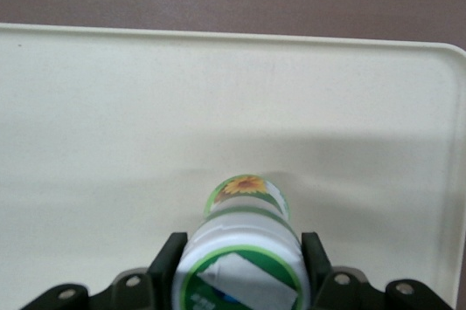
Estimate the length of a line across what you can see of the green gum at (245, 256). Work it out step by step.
Actual size: about 4.5 cm
Edges: (182, 256), (302, 256)
Apparent size = 302 - 182 = 120 px
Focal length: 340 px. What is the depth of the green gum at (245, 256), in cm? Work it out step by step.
Depth = focal length * actual size / apparent size = 340 * 4.5 / 120 = 12.8 cm
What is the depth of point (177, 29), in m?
0.237
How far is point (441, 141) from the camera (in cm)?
24.9
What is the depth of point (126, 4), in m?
0.234
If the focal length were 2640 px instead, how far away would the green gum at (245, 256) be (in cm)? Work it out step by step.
Depth = focal length * actual size / apparent size = 2640 * 4.5 / 120 = 99.0 cm
